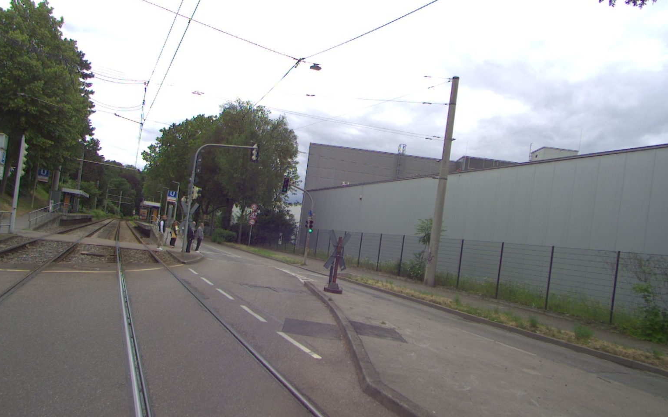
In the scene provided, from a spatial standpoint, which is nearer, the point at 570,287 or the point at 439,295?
the point at 439,295

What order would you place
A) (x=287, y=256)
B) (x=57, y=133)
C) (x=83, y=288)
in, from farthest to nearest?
(x=287, y=256)
(x=57, y=133)
(x=83, y=288)

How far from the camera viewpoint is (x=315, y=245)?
3763cm

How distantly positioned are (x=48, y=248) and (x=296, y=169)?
1789 inches

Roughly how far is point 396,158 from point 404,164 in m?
1.07

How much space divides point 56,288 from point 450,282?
62.4 feet

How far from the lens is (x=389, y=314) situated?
1060cm

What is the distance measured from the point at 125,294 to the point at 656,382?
412 inches

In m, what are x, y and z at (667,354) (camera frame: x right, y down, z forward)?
(8.96, 3.79, 11.84)

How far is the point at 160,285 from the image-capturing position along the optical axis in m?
9.74

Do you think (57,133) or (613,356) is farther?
(57,133)

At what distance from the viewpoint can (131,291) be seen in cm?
839

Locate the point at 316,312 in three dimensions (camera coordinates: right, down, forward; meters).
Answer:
(-0.41, 2.27, 9.55)

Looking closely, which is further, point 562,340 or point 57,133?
point 57,133

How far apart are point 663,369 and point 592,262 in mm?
10852

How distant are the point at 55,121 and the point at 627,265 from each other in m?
32.7

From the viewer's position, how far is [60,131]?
2978 cm

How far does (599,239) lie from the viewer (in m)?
19.6

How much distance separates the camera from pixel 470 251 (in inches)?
1033

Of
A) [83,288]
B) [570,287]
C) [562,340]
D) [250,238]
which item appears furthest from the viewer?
[250,238]

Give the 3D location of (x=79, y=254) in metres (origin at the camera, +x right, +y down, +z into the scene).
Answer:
(-9.90, 1.69, 16.12)

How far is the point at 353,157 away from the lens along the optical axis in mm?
50521

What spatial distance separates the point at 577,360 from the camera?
9.47 m
